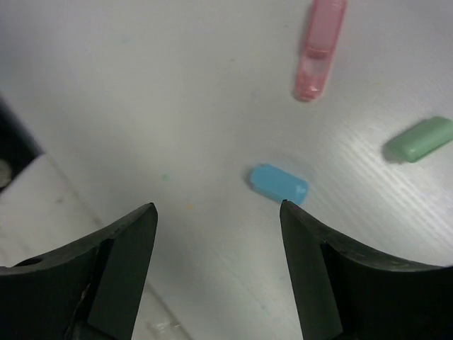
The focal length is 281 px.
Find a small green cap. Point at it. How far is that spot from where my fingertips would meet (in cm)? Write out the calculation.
Where the fingertips would meet: pixel (217, 208), depth ≈ 14.9 cm
Small green cap: pixel (419, 138), depth ≈ 20.5 cm
Ahead = object depth − fingertip depth = 20.5 − 14.9 = 5.6 cm
Right of the fingertips ≈ 14.7 cm
Down from the fingertips ≈ -4.4 cm
Straight-line distance = √(ahead² + right² + down²) = √(5.6² + 14.7² + (-4.4)²) = 16.3 cm
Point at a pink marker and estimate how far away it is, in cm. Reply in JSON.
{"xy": [320, 49], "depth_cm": 22.9}
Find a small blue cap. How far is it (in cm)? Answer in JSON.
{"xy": [278, 183], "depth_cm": 22.9}
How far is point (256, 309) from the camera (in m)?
0.24
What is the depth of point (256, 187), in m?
0.24
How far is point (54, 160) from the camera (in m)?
0.28
